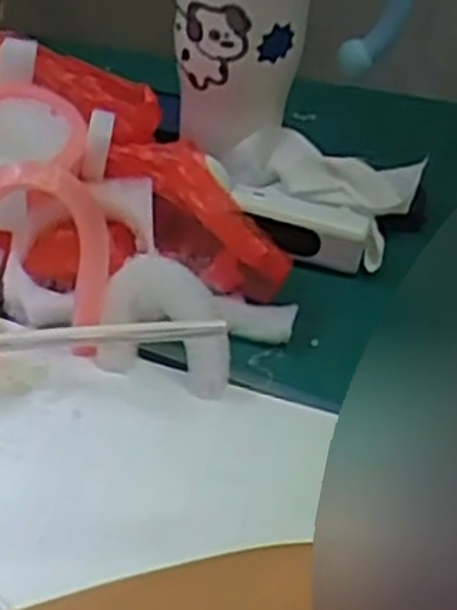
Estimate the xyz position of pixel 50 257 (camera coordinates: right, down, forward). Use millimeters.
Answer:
(-113, -30, 580)

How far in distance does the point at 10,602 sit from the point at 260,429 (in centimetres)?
16.7

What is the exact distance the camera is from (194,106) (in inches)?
25.40

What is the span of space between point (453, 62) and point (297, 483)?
915 mm

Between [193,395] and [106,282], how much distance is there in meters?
0.079

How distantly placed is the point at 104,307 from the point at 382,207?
0.248m

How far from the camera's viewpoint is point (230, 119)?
2.137ft

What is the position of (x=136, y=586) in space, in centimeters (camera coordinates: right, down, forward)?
(-3.0, 9.1, 30.2)

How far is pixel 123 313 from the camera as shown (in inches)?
20.52

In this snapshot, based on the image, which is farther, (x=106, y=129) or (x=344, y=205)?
(x=344, y=205)

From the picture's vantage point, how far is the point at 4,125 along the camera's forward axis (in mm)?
578

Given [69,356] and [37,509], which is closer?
[37,509]

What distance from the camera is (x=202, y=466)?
0.484 m

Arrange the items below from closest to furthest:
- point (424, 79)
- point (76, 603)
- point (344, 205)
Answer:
point (76, 603) → point (344, 205) → point (424, 79)

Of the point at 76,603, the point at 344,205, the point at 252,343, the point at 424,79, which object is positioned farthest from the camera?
the point at 424,79

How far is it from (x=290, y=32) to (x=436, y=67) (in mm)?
684

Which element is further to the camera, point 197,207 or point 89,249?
point 197,207

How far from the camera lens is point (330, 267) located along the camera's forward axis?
25.17 inches

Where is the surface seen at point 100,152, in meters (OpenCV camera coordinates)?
(-0.081, -0.097, 0.577)

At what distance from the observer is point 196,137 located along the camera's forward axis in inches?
26.08

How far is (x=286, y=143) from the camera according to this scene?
0.669 meters

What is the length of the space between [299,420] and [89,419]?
0.380 ft

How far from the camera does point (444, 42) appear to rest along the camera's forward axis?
1.212 m
